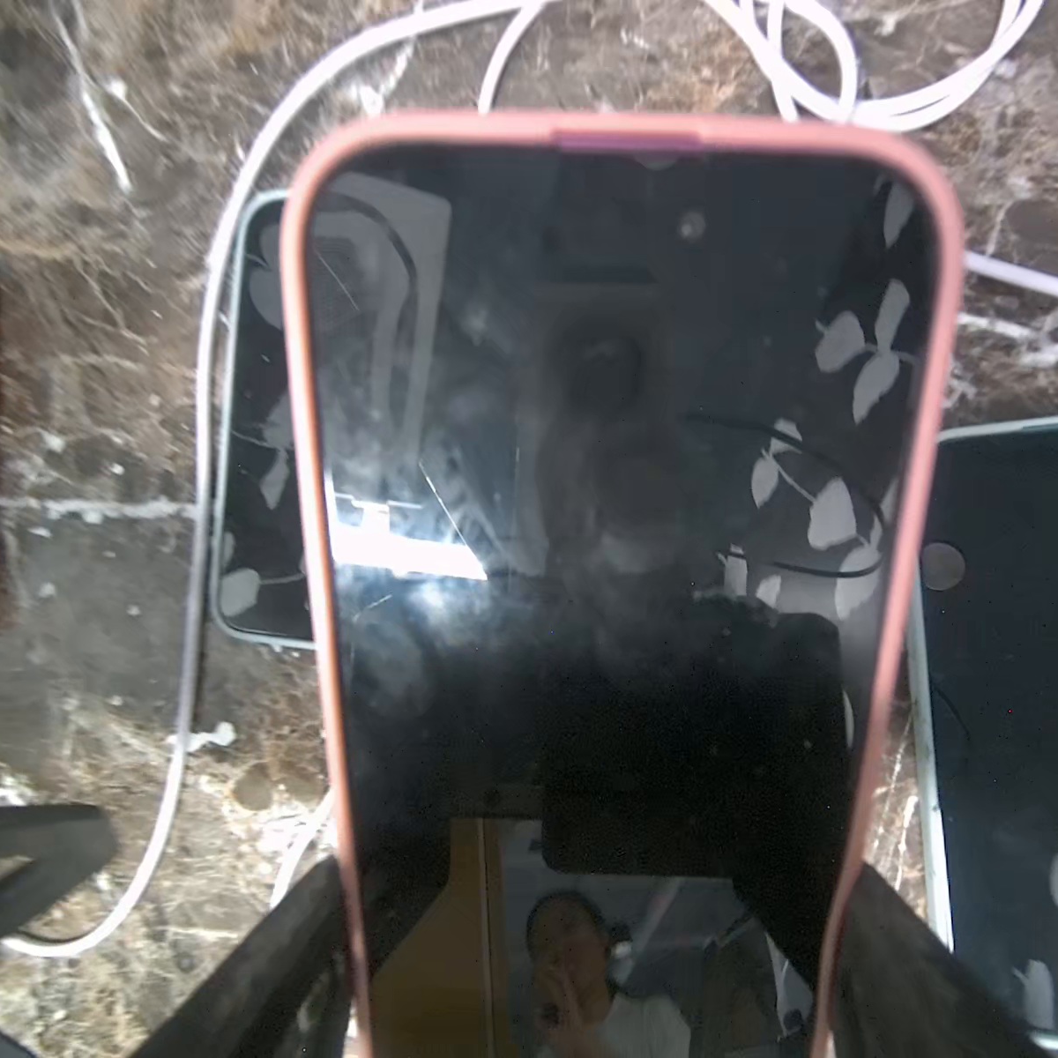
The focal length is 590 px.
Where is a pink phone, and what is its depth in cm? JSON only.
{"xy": [652, 262], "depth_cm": 6.7}
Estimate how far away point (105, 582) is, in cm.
24.0
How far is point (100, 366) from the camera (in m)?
0.24
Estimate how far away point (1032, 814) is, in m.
0.15
